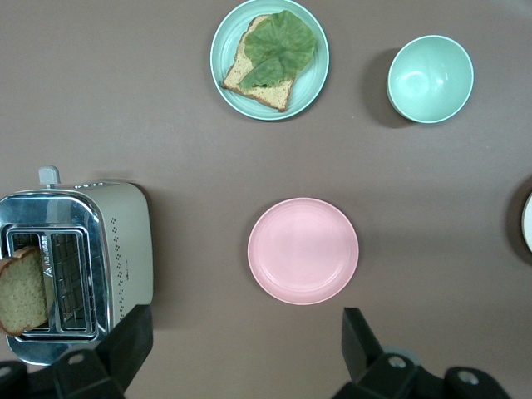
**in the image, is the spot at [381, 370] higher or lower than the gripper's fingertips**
Lower

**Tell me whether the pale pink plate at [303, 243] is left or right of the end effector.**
Right

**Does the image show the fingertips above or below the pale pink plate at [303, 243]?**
Below

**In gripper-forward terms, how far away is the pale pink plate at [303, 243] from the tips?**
427 millimeters

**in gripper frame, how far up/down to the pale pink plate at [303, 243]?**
49 millimeters down

